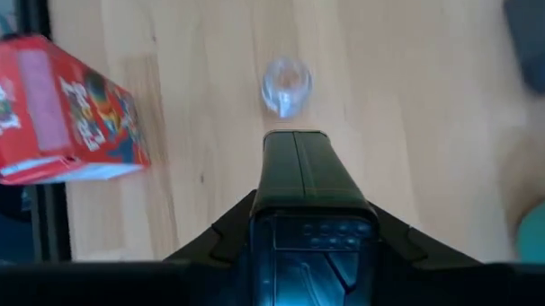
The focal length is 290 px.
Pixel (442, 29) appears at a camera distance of 12.1 in.
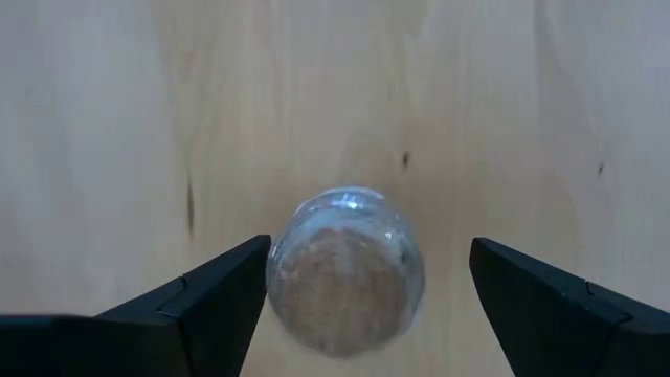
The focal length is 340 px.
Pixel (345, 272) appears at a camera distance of 3.0 in.
